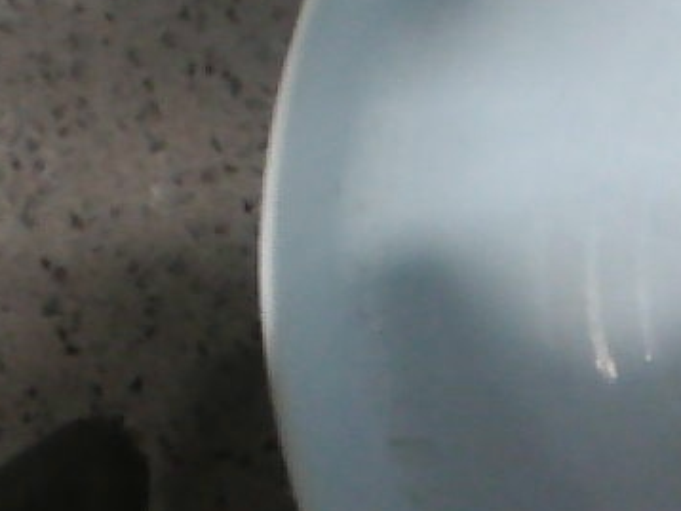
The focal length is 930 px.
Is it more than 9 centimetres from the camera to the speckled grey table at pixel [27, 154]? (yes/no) Yes.
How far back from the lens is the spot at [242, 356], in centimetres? Approx. 13.3 centimetres.
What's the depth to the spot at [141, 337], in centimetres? Approx. 13.4 centimetres.
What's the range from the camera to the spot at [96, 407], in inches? Approx. 5.3 inches.
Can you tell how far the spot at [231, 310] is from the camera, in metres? Approx. 0.133 metres.
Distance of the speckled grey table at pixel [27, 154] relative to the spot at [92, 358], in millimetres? Approx. 29 millimetres.
